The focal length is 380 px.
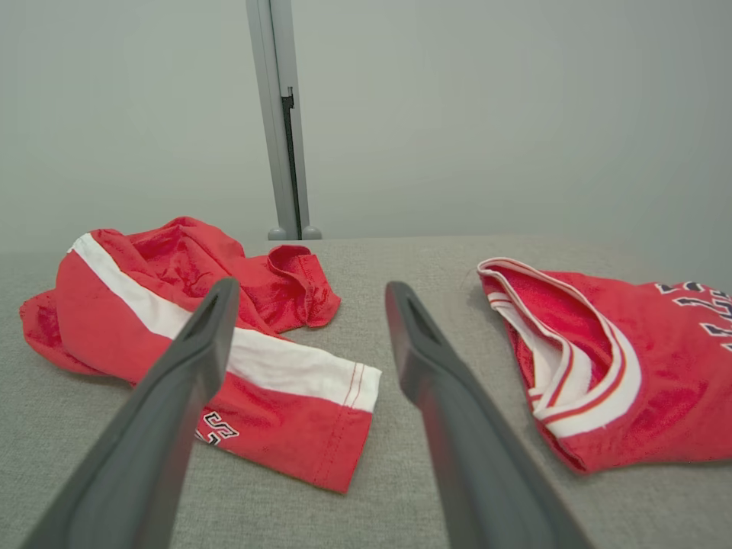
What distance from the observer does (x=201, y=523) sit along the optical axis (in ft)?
0.59

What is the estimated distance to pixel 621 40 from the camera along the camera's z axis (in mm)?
576

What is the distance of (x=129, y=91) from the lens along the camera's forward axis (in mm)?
589

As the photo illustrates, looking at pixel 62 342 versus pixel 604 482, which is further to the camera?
pixel 62 342

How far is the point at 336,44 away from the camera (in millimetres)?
570

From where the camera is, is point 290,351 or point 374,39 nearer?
point 290,351

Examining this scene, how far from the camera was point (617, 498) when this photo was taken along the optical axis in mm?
205

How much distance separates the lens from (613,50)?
0.58 metres

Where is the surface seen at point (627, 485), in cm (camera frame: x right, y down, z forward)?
(13.9, 11.2, 21.1)

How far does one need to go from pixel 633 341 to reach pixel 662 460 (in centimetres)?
7.6

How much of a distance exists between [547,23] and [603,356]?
0.54 m

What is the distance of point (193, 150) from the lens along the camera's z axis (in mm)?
648

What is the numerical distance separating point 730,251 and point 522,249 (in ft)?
2.03

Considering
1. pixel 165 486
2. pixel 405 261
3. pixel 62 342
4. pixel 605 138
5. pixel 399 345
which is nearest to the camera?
pixel 165 486

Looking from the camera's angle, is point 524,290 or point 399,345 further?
point 524,290

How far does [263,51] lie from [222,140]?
0.541ft

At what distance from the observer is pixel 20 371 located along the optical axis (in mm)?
251

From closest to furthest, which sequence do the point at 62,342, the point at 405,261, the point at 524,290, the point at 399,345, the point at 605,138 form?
the point at 399,345
the point at 62,342
the point at 524,290
the point at 405,261
the point at 605,138

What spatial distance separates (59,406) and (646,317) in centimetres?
41.6

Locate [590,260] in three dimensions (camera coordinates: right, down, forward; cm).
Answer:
(23.2, -1.5, 41.5)

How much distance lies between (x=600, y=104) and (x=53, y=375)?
79.2cm

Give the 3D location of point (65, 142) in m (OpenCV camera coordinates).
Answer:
(-0.572, -0.253, 0.630)

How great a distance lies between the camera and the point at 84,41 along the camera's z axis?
0.54 meters
